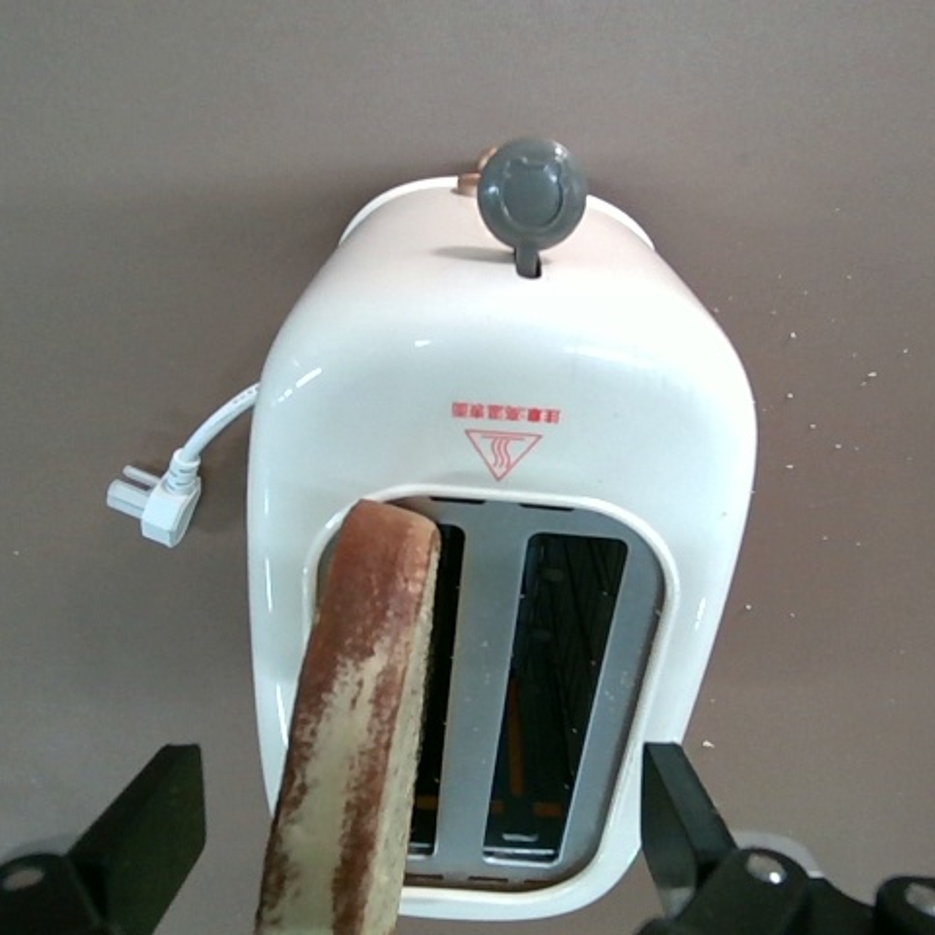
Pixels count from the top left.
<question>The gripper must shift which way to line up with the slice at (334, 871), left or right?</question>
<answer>left</answer>
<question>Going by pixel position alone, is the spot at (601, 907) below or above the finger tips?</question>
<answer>below</answer>
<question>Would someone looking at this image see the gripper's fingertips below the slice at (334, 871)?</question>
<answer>no</answer>
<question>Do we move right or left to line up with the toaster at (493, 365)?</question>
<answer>right</answer>
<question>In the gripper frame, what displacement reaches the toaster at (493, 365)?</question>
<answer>1.5 cm to the right, 8.6 cm up, 0.6 cm forward</answer>
